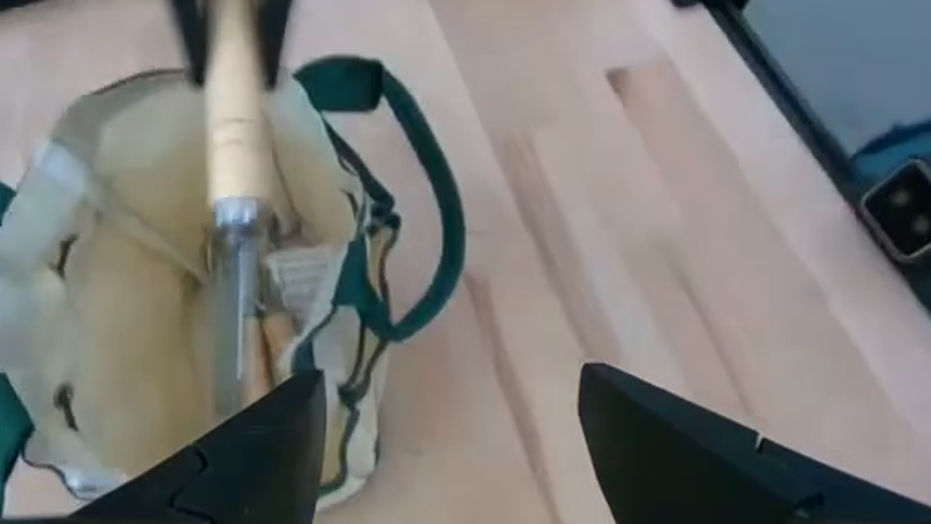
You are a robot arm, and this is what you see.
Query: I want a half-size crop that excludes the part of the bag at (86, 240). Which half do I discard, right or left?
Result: Left.
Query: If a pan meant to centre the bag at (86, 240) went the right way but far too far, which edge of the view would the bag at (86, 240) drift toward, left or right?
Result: Right.
